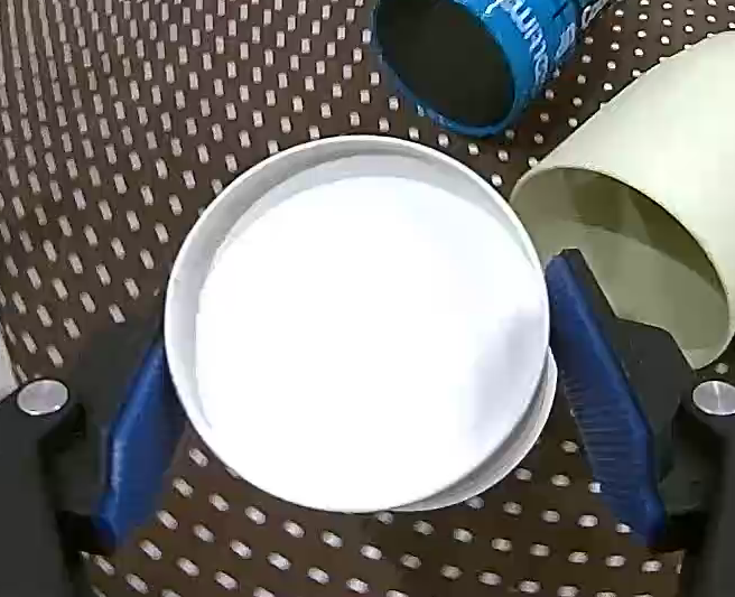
Say the depth of the point at [368, 325]. A rough figure will do. Answer: 10 centimetres
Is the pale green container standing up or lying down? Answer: Lying on its side
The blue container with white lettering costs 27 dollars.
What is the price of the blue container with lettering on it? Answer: 27 dollars
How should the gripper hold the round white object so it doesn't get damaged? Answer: Gently, with even pressure on both sides
Can you tell how far the green cup at [687, 185] is from the camera? A rough figure will do. Answer: 16 centimetres
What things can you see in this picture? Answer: A round white object, a pale green container, a blue container, gripper fingers and a brown patterned surface
Of the spot at pixel [206, 145] and the spot at pixel [454, 450], which is a longer way from the camera? Answer: the spot at pixel [206, 145]
Is the spot at pixel [234, 590] less than 9.1 centimetres away from where the picture was taken? Answer: no
